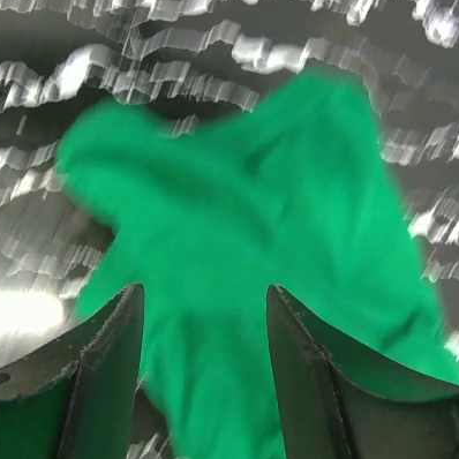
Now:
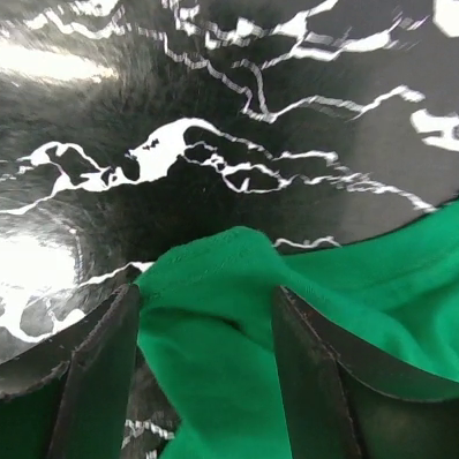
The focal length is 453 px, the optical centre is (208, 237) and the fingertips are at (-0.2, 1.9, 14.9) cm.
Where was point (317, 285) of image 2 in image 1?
[176, 147]
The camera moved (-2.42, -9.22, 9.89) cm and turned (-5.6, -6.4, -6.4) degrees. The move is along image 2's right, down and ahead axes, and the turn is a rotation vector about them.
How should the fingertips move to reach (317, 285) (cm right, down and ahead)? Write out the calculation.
In image 1: (176, 147)
Lens distortion: small
With the camera's turn undone = (176, 147) rotated by (5.6, 6.4, 6.4) degrees = (239, 100)
Parallax in y = 100 - 285 = -185 px
Pixels from centre = 100 - 237 = -137 px
Depth = (focal length * move down - pixels from centre * move ahead) / parallax = (453 * (-9.22) - (-137) * 9.89) / (-185) = (-4176.66 - (-1354.93)) / (-185) = -2821.73 / (-185) = 15.3 cm
Right of the camera = (x - centre x) * depth / focal length = (317 - 208) * 15.3 / 453 = 3.7 cm
Down from the camera = (y - centre y) * depth / focal length = (285 - 237) * 15.3 / 453 = 1.6 cm
Offset = (right, down, depth) - fingertips = (3.7, 1.6, 15.3) - (-0.2, 1.9, 14.9) = (3.9, -0.3, 0.4) cm
Between the fingers? maybe
